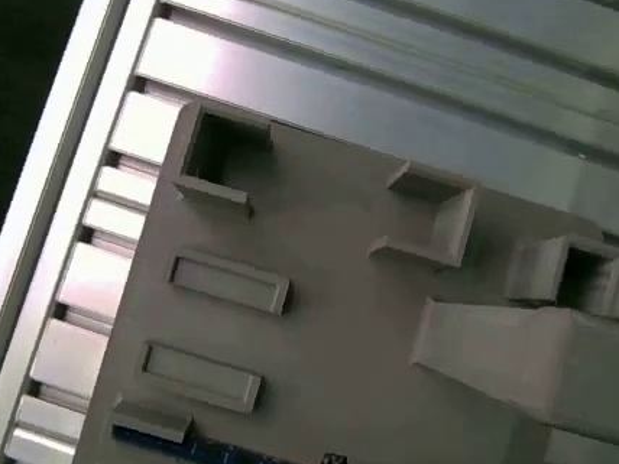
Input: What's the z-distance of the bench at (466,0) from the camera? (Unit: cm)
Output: 29.8 centimeters, roughly.
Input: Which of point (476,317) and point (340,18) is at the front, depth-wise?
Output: Point (476,317).
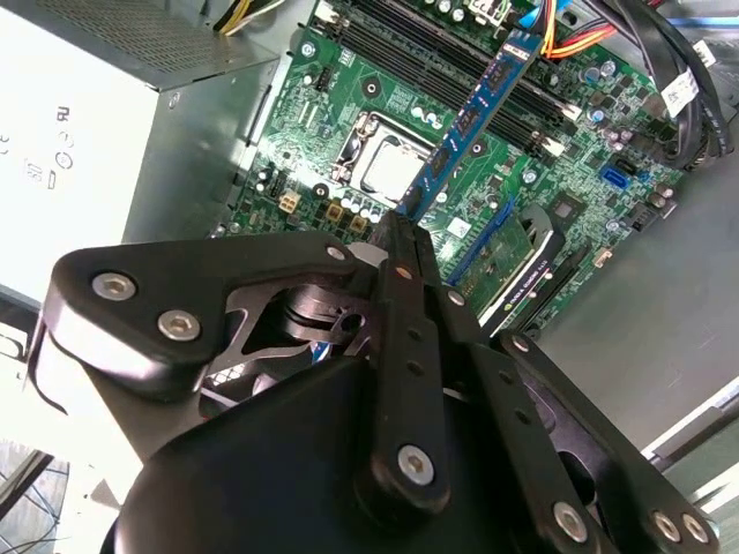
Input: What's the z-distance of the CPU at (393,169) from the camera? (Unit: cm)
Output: 29.4 centimeters, roughly.
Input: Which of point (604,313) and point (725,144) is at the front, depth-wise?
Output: Point (725,144).
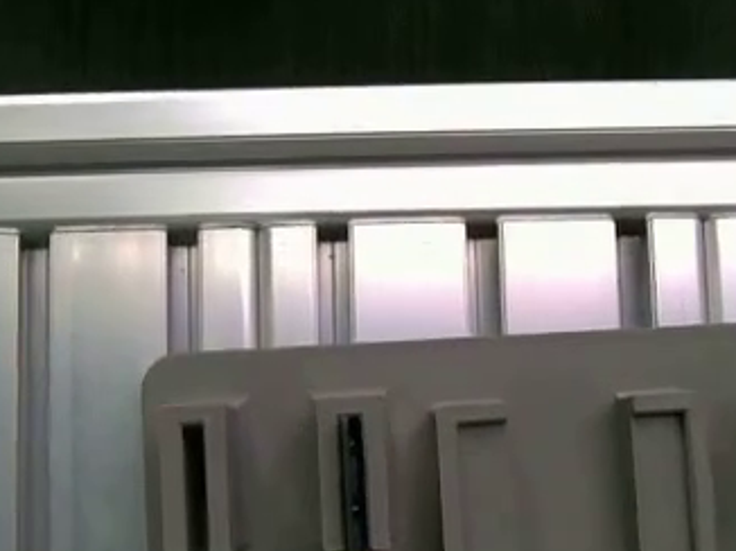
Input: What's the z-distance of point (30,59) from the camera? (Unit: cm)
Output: 104.6 centimeters, roughly.
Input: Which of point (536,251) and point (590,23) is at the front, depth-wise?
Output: Point (536,251).
